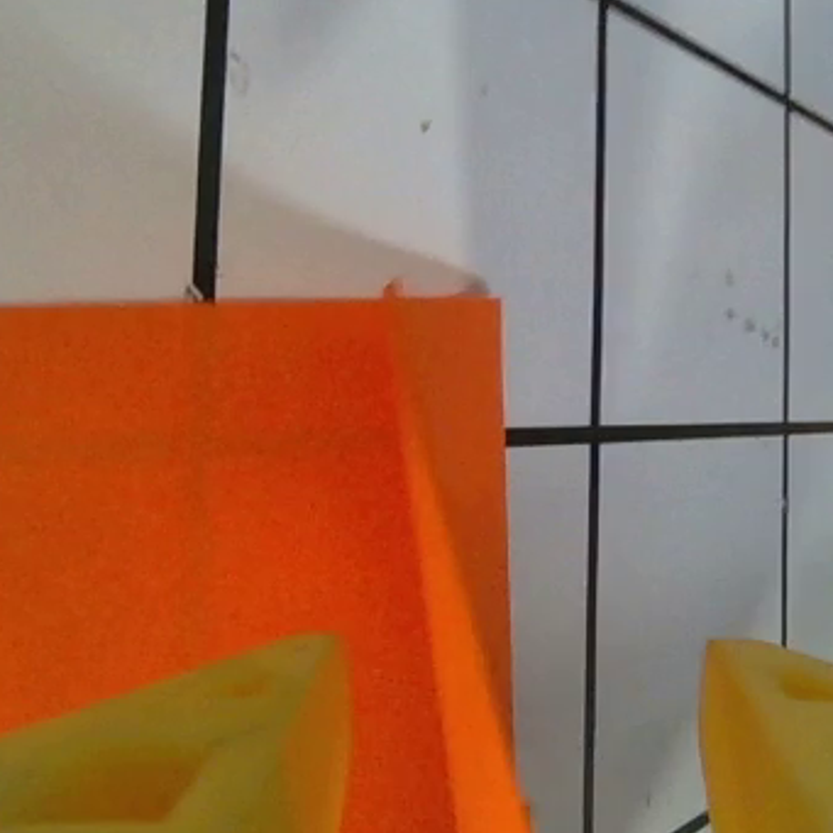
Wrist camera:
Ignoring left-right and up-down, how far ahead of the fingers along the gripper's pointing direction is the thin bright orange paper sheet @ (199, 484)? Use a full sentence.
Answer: The axial distance from the jaws to the thin bright orange paper sheet is 44 mm.
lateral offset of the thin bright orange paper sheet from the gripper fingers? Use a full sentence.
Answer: The left/right displacement of the thin bright orange paper sheet relative to the tool tip is 45 mm left.
